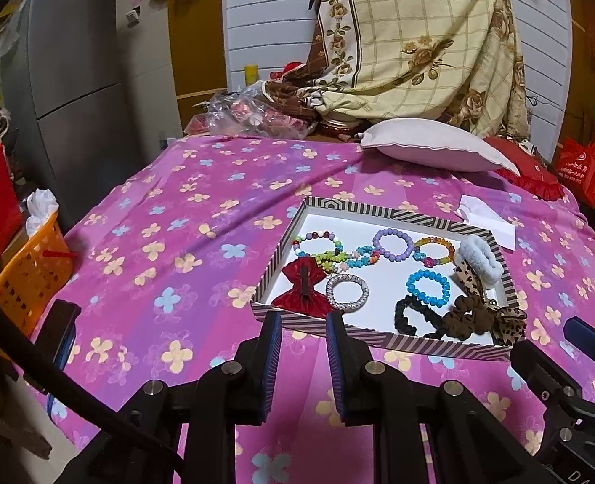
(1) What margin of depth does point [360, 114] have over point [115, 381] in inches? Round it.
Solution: 23 inches.
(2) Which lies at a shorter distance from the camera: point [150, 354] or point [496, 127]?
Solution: Point [150, 354].
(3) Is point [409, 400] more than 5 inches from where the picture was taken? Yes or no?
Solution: No.
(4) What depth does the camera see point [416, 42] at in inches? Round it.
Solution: 27 inches.
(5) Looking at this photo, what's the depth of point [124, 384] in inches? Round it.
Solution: 9 inches.
